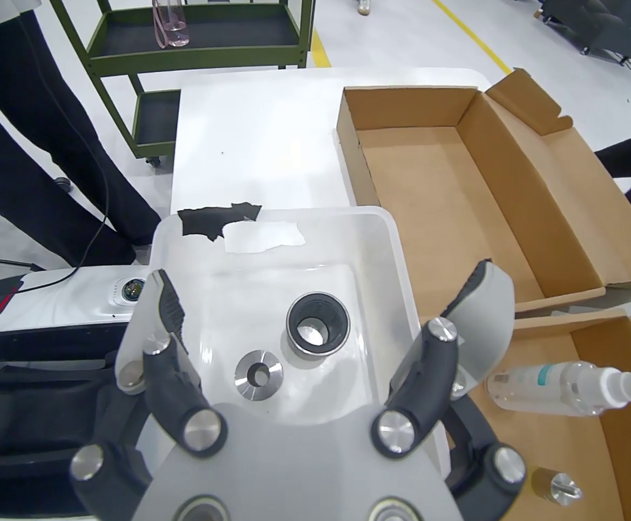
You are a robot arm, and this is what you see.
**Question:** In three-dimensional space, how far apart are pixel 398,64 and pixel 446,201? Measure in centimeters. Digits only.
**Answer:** 175.3

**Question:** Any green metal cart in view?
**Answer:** Yep.

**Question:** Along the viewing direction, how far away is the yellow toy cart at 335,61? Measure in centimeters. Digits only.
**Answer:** No yellow toy cart in this image.

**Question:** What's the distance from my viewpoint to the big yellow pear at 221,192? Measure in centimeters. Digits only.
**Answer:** Not in this picture.

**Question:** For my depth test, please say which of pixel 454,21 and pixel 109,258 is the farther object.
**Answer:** pixel 454,21

